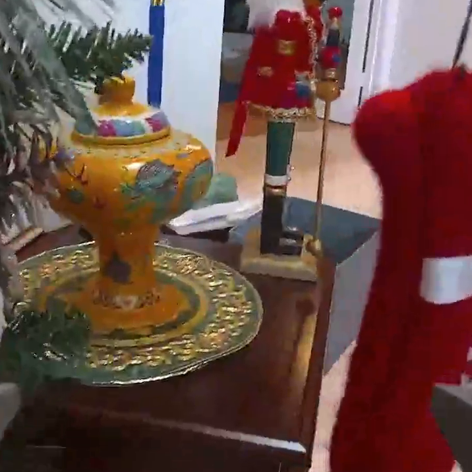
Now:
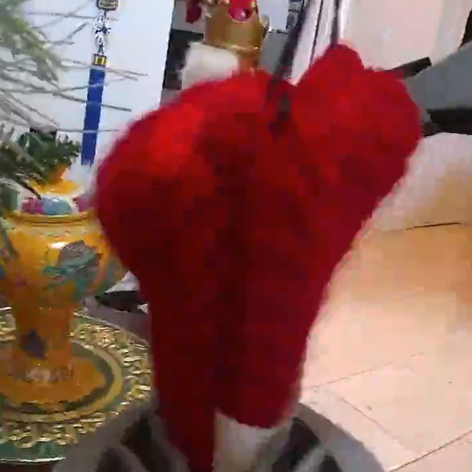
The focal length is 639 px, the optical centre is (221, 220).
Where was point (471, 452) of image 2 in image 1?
out of view
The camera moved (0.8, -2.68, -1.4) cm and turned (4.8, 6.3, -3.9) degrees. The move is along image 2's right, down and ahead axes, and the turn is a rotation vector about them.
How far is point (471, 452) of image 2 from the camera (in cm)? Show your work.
Match in image 1: out of view, so can't triangulate
Depth ≈ 180.7 cm
